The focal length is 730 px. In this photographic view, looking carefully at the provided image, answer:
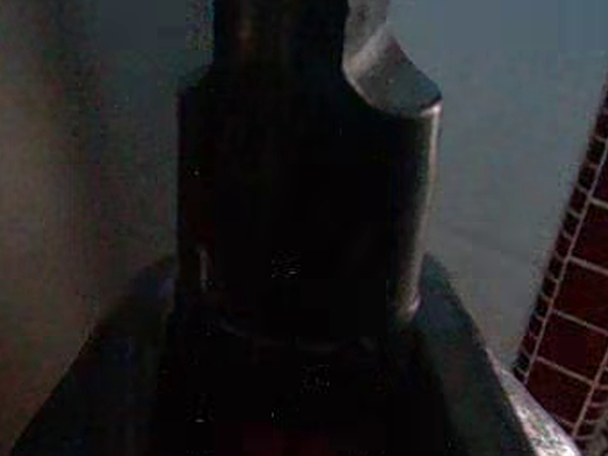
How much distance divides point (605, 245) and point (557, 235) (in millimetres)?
37

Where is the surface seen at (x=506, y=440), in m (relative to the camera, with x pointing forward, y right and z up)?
(0.063, 0.017, -0.018)

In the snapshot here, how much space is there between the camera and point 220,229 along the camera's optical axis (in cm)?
6.4

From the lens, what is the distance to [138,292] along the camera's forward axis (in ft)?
0.257

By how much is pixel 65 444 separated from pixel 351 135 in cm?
3.5

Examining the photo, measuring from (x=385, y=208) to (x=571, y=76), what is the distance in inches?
19.66

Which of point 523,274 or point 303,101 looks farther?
point 523,274

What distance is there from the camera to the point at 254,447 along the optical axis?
0.071m

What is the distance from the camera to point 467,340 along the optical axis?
72 mm

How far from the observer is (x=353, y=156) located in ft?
0.197

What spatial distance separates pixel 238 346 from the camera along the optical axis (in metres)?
0.068

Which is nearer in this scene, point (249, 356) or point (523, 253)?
point (249, 356)

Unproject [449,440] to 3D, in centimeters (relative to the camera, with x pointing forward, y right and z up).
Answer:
(6.3, 1.2, -1.8)

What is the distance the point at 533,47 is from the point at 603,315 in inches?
8.06

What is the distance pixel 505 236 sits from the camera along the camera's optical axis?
60.0 cm

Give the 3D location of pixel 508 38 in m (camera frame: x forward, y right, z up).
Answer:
(0.536, 0.142, 0.133)

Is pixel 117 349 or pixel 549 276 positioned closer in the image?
pixel 117 349

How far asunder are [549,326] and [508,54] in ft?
0.706

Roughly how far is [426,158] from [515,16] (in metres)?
0.503

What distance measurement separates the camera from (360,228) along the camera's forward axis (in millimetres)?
62

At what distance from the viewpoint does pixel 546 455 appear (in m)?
0.063
